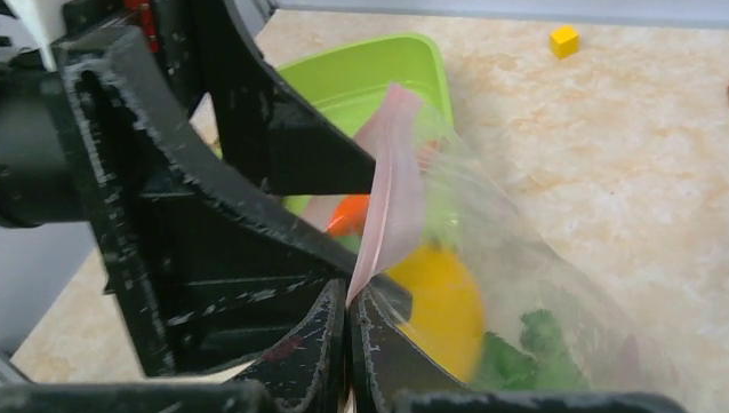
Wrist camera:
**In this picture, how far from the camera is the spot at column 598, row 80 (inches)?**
22.8 in.

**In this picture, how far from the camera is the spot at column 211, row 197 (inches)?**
4.9 in.

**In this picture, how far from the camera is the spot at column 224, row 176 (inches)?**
5.1 in.

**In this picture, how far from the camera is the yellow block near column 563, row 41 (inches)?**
23.5 in.

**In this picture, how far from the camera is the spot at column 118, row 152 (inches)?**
4.7 in.

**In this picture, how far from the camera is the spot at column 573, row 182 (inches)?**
20.3 in.

